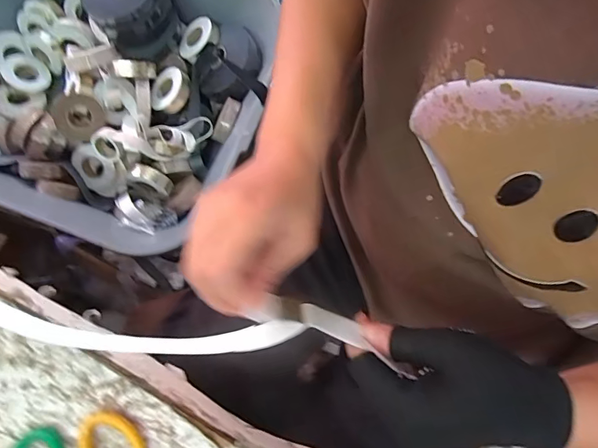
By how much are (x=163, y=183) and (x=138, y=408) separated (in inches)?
18.32

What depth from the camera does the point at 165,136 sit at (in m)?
0.736

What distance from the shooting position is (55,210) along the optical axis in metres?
0.648

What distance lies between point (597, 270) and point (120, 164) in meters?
0.678

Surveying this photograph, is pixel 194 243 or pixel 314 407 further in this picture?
pixel 314 407

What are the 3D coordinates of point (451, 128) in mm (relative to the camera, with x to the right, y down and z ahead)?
(87, -55, 247)

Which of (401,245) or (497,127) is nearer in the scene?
(497,127)

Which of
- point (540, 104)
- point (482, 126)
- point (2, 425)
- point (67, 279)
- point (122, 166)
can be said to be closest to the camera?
point (540, 104)

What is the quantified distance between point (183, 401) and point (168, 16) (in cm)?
66.1

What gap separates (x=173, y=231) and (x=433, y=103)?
52.4cm

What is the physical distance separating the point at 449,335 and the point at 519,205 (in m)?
0.090

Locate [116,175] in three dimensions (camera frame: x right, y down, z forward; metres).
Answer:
(-0.322, -0.085, 0.715)

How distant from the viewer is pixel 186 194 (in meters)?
0.729

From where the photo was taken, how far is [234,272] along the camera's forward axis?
245 mm

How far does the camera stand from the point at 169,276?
3.463 feet

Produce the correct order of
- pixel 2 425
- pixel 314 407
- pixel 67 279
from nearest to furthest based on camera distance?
pixel 2 425 → pixel 314 407 → pixel 67 279

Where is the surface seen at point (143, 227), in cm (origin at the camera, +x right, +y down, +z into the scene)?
(-26.6, 0.6, 69.6)

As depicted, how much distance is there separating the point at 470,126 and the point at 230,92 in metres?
0.568

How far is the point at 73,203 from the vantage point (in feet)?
2.293

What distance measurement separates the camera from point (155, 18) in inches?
28.21

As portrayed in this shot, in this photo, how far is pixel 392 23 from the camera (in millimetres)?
261

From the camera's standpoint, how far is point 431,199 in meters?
0.344

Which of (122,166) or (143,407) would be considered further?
(122,166)
